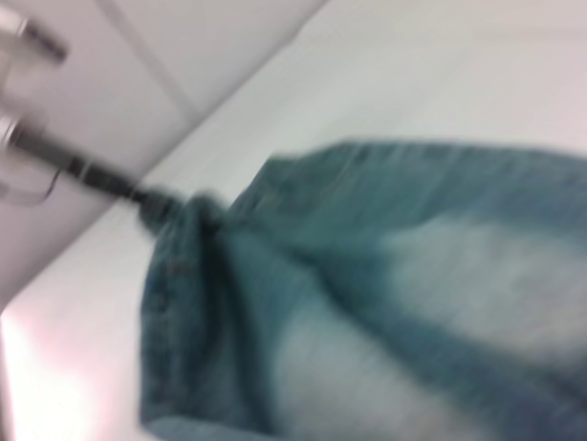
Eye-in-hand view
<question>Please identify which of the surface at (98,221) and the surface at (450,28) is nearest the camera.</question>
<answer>the surface at (450,28)</answer>
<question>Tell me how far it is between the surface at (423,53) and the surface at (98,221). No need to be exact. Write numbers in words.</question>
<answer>five hundred twenty-two millimetres</answer>
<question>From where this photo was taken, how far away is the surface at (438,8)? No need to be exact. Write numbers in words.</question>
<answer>seven hundred eleven millimetres</answer>
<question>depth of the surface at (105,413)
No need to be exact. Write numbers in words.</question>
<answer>five hundred eighteen millimetres</answer>
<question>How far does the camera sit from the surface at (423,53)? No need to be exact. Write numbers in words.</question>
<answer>six hundred forty-nine millimetres</answer>
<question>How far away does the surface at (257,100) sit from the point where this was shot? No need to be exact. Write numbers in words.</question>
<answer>eight hundred fifty-four millimetres</answer>
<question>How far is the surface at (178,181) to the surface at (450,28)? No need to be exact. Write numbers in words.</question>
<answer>four hundred five millimetres</answer>
